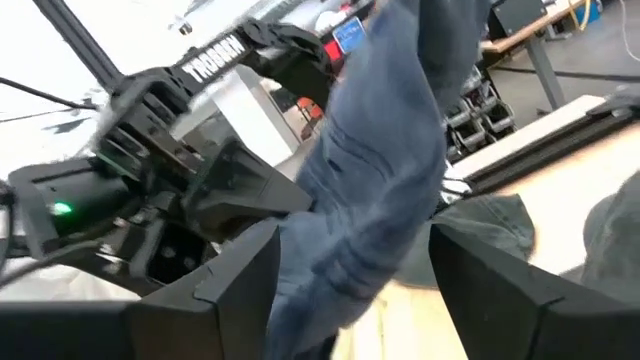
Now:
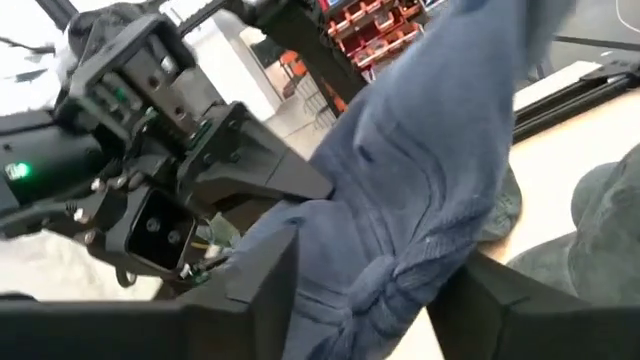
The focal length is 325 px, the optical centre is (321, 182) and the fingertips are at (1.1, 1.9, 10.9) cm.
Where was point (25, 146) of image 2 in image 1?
[66, 188]
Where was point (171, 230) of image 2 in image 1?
[186, 256]
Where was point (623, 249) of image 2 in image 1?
[628, 274]
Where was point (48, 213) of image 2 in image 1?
[83, 250]
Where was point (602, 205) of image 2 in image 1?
[605, 232]
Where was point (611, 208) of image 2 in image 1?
[612, 235]
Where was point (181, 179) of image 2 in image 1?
[186, 208]
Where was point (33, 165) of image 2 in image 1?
[72, 203]
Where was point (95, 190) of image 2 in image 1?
[119, 227]
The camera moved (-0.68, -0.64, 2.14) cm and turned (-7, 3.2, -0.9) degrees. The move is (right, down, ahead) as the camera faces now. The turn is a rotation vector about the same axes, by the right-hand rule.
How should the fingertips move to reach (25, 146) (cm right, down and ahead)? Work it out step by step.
In image 1: (66, 188)
Lens distortion: small
Corrected for the turn = (66, 188) rotated by (7, -3.2, 0.9) degrees = (34, 143)
Disparity in x = 34 - 25 = 9 px, too small to triangulate
Depth ~ 19.1 cm
Right of the camera ~ -17.6 cm
Down from the camera ~ -2.1 cm
Offset = (right, down, depth) - fingertips = (-17.6, -2.1, 19.1) - (1.1, 1.9, 10.9) = (-18.7, -4.0, 8.2) cm
Between the fingers? no
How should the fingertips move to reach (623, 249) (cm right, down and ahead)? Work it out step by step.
In image 1: (628, 274)
Lens distortion: small
Corrected for the turn = (628, 274) rotated by (7, -3.2, 0.9) degrees = (587, 233)
Disparity in x = 587 - 623 = -36 px
Pixels from centre = 587 - 321 = 266 px
Depth = (focal length * move right - pixels from centre * move ahead) / disparity = (325 * (-0.68) - 266 * 2.14) / (-36) = (-221 - 569.24) / (-36) = -790.24 / (-36) = 22.0 cm
Right of the camera ~ 20.8 cm
Down from the camera ~ 4.6 cm
Offset = (right, down, depth) - fingertips = (20.8, 4.6, 22.0) - (1.1, 1.9, 10.9) = (19.7, 2.7, 11.1) cm
Between the fingers? no
